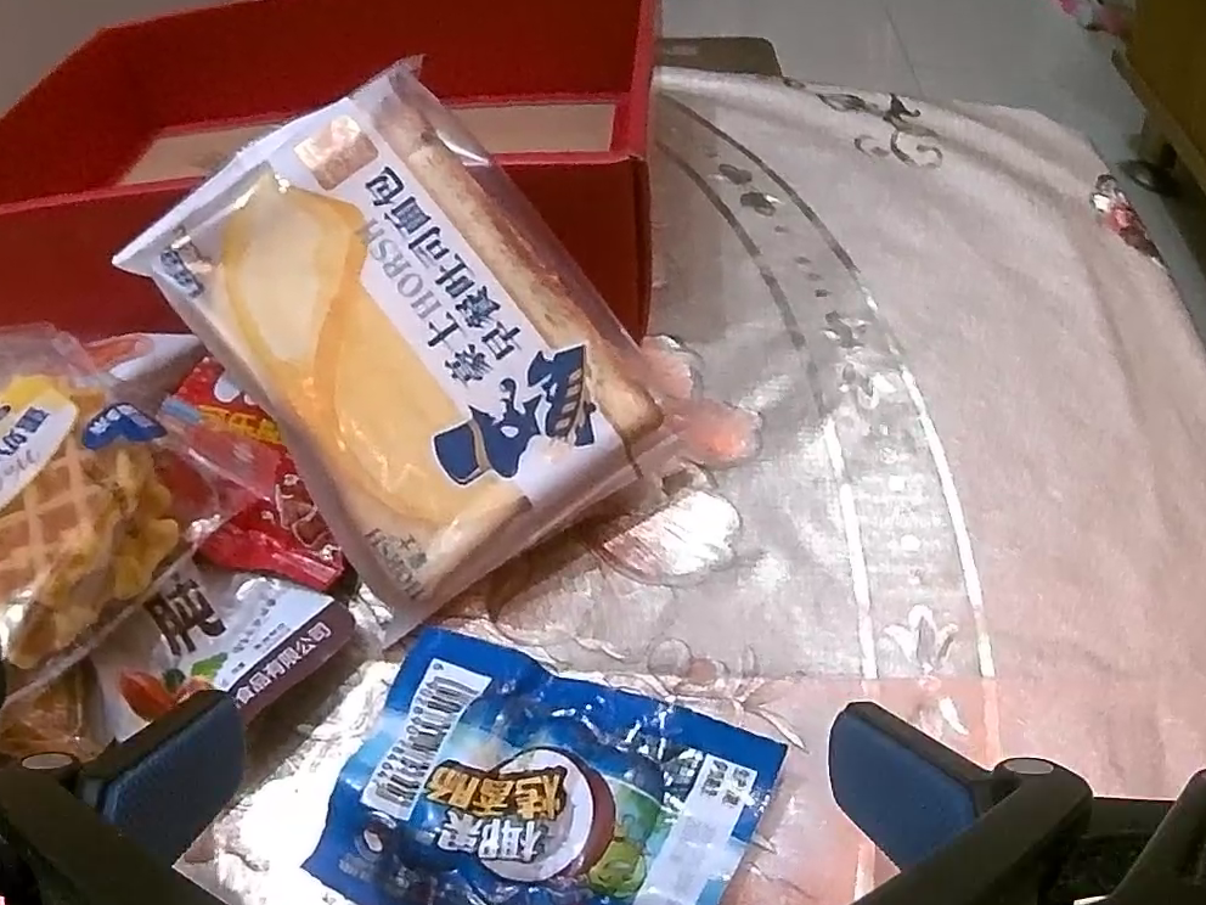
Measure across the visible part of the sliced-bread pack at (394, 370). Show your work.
True size ≈ 8.6 cm
Endpoints: (292, 451), (558, 243)
Size in pixels = √((558 − 292)² + (451 − 243)²) = 338 px
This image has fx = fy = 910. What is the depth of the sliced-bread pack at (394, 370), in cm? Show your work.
Depth = focal length × true size ÷ size in pixels = 910 × 8.6 ÷ 338 = 23.2 cm
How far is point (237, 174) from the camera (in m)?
0.226
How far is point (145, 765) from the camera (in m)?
0.098
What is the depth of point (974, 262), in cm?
29.9
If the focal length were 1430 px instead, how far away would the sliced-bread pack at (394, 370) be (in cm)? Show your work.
Depth = focal length × true size ÷ size in pixels = 1430 × 8.6 ÷ 338 = 36.4 cm
